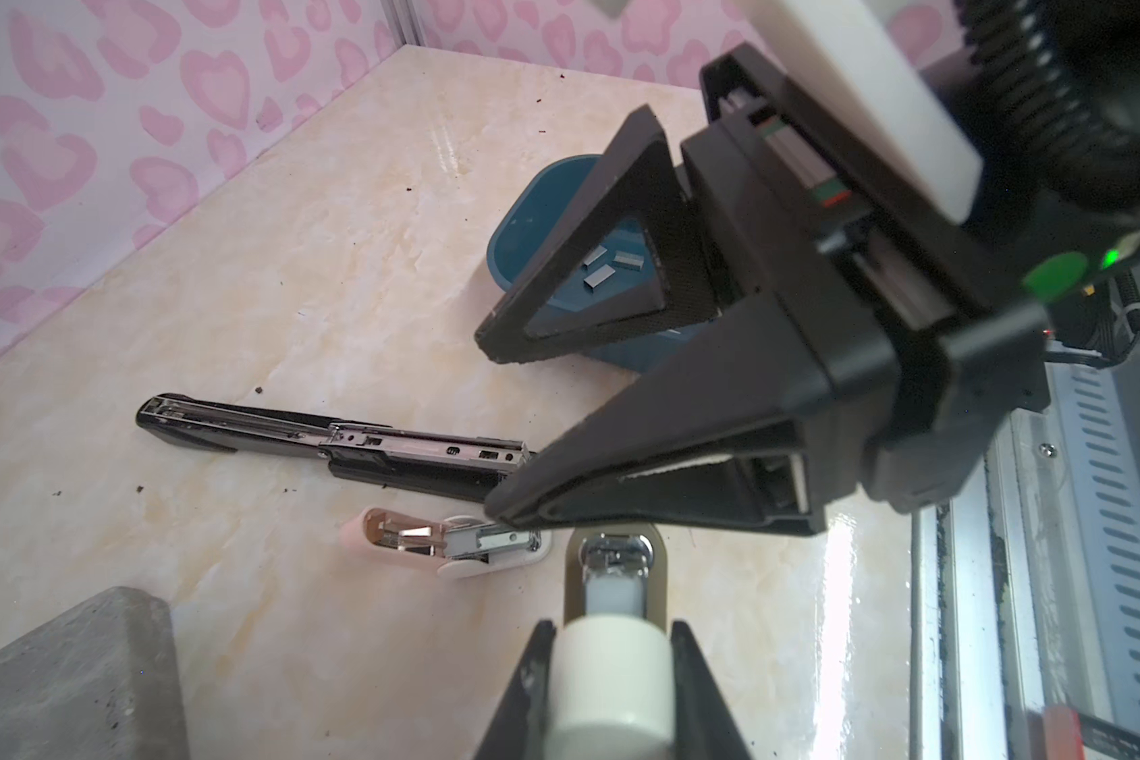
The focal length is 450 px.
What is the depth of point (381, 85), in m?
0.612
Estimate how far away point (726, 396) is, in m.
0.073
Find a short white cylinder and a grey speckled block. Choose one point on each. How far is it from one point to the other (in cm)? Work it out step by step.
Short white cylinder: at (610, 727), depth ≈ 6.5 cm
Grey speckled block: at (79, 690), depth ≈ 21.9 cm
Gap in the image plane ≈ 27.2 cm
Depth gap = 21.9 − 6.5 = 15.4 cm
Total distance = √(gap in the image plane² + depth gap²) = √(27.2² + 15.4²) = 31.3 cm
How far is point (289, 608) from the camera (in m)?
0.268
